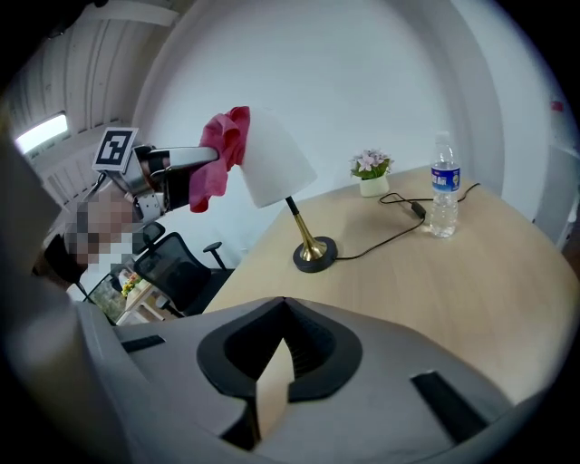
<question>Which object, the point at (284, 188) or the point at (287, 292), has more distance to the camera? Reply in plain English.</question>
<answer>It would be the point at (287, 292).</answer>
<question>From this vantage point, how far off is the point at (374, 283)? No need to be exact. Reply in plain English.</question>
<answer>I'd say 25 centimetres.</answer>
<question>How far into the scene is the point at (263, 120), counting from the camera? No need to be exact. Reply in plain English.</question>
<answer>Around 21 centimetres.</answer>
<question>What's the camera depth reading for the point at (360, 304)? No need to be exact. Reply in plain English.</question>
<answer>It's 23 centimetres away.</answer>
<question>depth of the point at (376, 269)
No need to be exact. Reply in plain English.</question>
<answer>The depth is 27 centimetres.</answer>
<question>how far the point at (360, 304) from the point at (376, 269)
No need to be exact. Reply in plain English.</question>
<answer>About 9 centimetres apart.</answer>
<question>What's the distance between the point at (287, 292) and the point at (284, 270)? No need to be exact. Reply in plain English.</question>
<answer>My estimate is 9 centimetres.</answer>
